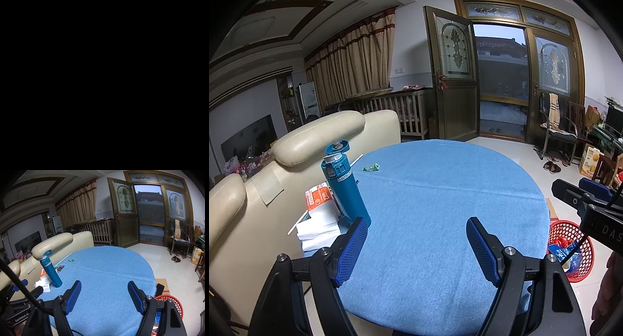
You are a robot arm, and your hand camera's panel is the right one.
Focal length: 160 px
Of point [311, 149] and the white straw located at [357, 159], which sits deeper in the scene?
The white straw located at [357, 159]
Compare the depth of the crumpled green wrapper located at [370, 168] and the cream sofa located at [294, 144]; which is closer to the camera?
The cream sofa
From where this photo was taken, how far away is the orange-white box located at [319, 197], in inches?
15.6 in
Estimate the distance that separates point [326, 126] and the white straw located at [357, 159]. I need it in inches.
9.7 in
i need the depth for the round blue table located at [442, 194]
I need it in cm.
50.1 cm
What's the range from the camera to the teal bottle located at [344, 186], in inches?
12.1 in
